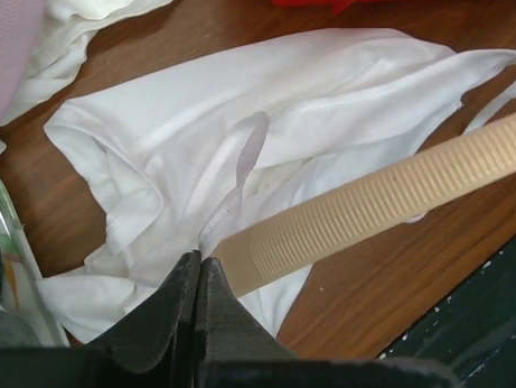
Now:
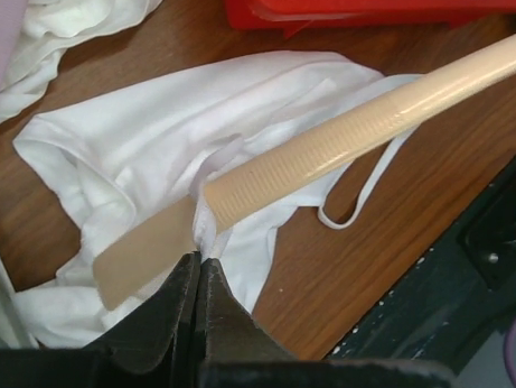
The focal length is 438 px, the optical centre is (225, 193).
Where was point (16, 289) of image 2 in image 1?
[43, 275]
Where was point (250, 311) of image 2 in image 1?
[285, 309]
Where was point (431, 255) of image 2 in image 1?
[500, 259]
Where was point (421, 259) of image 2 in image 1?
[487, 263]
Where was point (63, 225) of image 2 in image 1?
[92, 213]
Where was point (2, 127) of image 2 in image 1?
[35, 112]
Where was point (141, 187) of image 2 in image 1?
[171, 175]
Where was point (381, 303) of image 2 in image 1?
[436, 309]
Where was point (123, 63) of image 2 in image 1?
[157, 45]
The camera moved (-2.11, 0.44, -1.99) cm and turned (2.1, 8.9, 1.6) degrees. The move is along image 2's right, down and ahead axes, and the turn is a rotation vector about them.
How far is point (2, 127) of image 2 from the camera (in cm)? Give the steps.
Match in image 1: (35, 112)
Lens distortion: small
Without the rotation = (35, 112) rotated by (-2.1, -8.9, -1.6) degrees = (-53, 129)
Disparity in x = -53 - 2 = -55 px
Pixels from centre = -53 - 225 = -278 px
Depth = (focal length * move right - pixels from centre * move ahead) / disparity = (438 * (-2.11) - (-278) * (-1.99)) / (-55) = (-924.18 - 553.22) / (-55) = -1477.4 / (-55) = 26.9 cm
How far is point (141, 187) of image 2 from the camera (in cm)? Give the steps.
Match in image 1: (171, 175)
Lens distortion: small
Without the rotation = (171, 175) rotated by (-2.1, -8.9, -1.6) degrees = (100, 193)
Disparity in x = 100 - 141 = -41 px
Pixels from centre = 100 - 225 = -125 px
Depth = (focal length * move right - pixels from centre * move ahead) / disparity = (438 * (-2.11) - (-125) * (-1.99)) / (-41) = (-924.18 - 248.75) / (-41) = -1172.93 / (-41) = 28.6 cm
